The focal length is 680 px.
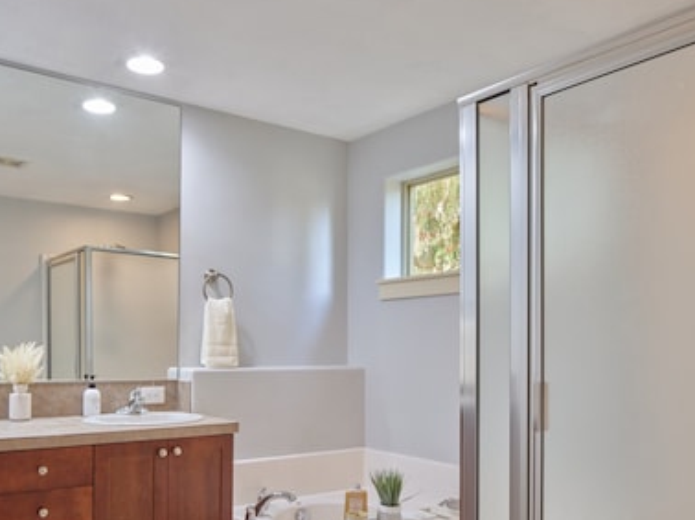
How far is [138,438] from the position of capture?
8.32 feet

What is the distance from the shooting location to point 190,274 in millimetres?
3382

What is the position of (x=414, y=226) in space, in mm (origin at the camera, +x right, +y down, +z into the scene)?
(362, -178, 3841)

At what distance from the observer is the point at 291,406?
357 centimetres

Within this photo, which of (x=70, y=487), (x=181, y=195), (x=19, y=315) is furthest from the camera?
(x=181, y=195)

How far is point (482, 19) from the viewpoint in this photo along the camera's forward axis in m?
2.63

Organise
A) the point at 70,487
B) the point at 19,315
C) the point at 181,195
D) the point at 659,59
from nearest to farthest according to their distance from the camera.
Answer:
1. the point at 659,59
2. the point at 70,487
3. the point at 19,315
4. the point at 181,195

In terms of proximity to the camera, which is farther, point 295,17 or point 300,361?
point 300,361

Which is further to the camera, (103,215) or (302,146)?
(302,146)

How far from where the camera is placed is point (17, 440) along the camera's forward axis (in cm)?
225

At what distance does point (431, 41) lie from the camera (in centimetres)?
280

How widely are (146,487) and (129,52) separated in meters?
1.75

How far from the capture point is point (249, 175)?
3.64 metres

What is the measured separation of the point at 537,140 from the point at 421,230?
1897 millimetres

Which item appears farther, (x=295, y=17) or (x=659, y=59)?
(x=295, y=17)

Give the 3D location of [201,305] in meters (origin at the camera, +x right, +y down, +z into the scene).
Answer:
(-0.75, 0.23, 3.41)

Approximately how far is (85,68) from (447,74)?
1596mm

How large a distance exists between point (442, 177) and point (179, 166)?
4.49 feet

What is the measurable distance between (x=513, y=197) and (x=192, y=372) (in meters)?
1.92

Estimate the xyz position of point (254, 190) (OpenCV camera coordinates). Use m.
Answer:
(-0.50, -0.37, 3.66)

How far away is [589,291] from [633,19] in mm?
1400

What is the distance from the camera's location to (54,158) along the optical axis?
3.06m

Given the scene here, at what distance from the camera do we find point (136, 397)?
3036 millimetres
